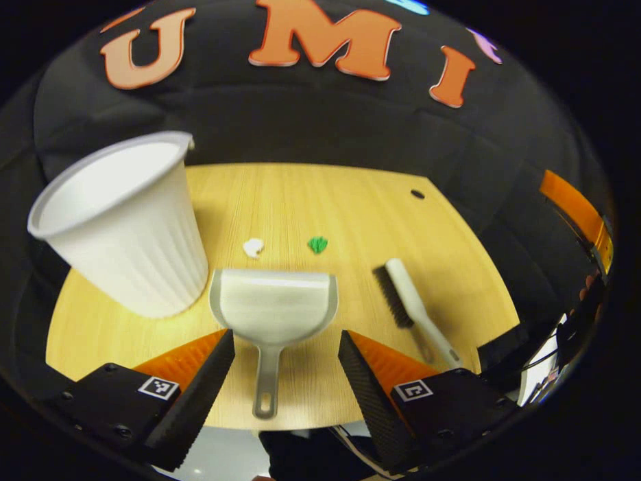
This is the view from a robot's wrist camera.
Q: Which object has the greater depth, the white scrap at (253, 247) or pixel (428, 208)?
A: Pixel (428, 208), by depth.
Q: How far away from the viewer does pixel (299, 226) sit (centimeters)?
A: 43.0 cm from the camera.
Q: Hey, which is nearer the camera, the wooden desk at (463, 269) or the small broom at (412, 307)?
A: The small broom is closer.
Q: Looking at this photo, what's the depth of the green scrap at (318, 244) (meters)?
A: 0.391 m.
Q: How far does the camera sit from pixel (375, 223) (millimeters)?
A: Roughly 474 mm from the viewpoint.
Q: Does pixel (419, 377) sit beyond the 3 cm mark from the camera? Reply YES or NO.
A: YES
